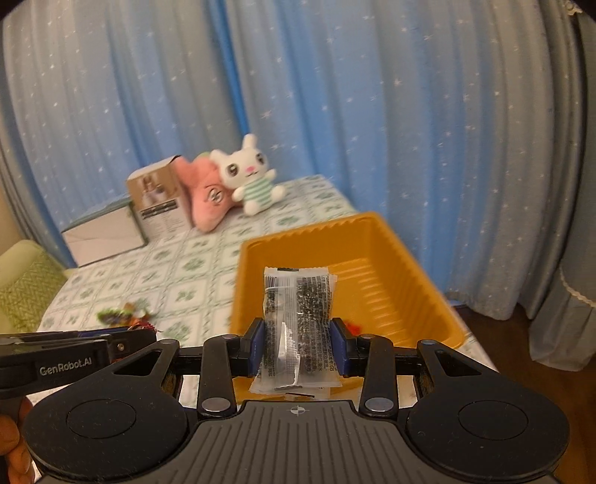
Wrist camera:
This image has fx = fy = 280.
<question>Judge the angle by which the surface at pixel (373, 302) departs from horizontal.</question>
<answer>3 degrees</answer>
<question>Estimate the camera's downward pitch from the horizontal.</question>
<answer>31 degrees</answer>
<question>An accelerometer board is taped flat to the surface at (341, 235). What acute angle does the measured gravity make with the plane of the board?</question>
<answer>18 degrees</answer>
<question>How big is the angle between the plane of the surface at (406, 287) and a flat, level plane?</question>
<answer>77 degrees</answer>
